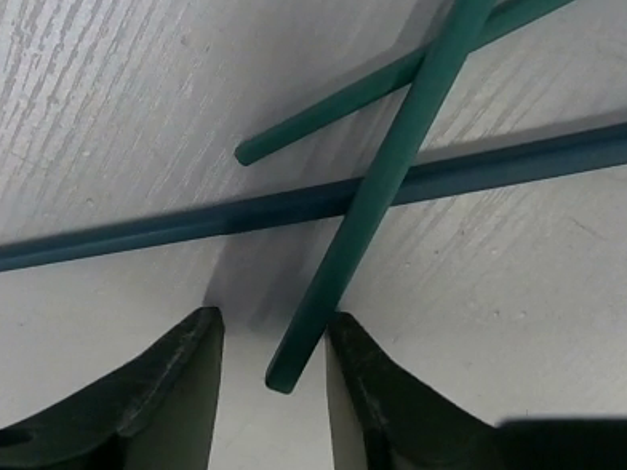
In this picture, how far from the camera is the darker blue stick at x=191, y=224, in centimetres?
Roughly 13.2 centimetres.
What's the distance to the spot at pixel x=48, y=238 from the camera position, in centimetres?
The spot at pixel x=48, y=238 sits about 13.5 centimetres away.
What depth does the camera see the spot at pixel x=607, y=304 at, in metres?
Maybe 0.148 metres.
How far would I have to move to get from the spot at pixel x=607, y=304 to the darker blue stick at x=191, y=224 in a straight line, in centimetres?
Approximately 9.8 centimetres.
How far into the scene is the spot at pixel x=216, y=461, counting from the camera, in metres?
Somewhere near 0.174 metres.
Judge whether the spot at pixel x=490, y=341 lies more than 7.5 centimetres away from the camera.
Yes
